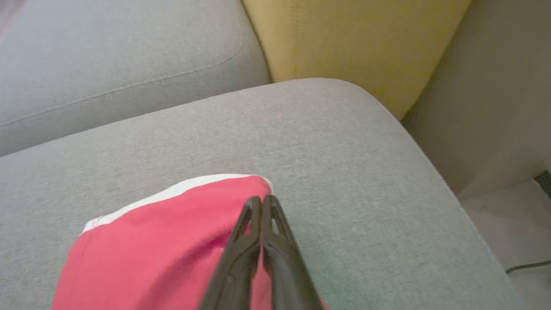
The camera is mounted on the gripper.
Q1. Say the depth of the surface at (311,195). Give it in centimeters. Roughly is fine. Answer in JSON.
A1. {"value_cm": 23}

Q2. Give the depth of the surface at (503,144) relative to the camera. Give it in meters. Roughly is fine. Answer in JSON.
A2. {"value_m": 0.44}

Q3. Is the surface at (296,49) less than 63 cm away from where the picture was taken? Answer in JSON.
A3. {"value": true}

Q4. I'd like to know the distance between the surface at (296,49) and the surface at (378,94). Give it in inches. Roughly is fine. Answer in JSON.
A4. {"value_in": 7}

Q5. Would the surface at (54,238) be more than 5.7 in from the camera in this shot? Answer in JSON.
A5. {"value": true}

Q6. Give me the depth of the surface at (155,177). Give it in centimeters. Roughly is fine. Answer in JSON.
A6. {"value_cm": 24}

